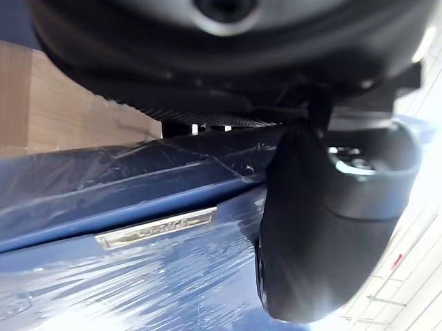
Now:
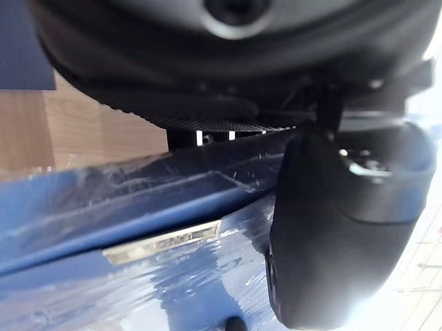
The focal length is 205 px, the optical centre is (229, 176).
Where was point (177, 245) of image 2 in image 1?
moved
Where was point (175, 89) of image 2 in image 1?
on the gripper
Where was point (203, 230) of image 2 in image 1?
moved
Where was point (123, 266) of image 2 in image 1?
moved
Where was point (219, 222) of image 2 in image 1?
moved
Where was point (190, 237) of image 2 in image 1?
moved
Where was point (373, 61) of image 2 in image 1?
on the gripper
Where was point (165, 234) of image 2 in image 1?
moved
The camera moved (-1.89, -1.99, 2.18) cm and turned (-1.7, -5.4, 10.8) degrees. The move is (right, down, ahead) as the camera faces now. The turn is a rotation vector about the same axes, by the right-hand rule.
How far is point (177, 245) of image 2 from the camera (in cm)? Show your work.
Same point in image 1: it moved, so can't triangulate
Estimated depth ≈ 6.5 cm
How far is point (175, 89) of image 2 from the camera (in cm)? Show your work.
Same point in image 1: it moves with the camera, so can't triangulate
Estimated depth ≈ 4.3 cm
